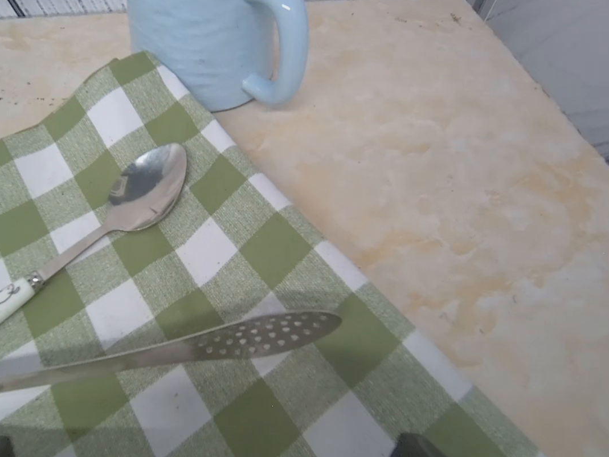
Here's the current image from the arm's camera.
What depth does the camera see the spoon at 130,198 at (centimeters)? From where the picture was taken, the spoon at 130,198 is about 17.5 centimeters away.
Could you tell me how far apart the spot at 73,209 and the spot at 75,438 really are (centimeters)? Taking depth into account, the spot at 73,209 and the spot at 75,438 are 9.9 centimeters apart.
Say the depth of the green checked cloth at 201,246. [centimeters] The green checked cloth at 201,246 sits 17.2 centimeters from the camera.
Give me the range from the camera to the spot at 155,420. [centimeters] Along the camera's viewing axis, the spot at 155,420 is 13.4 centimeters out.
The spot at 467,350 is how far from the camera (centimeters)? The spot at 467,350 has a depth from the camera of 19.0 centimeters.
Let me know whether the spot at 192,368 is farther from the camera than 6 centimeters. Yes.
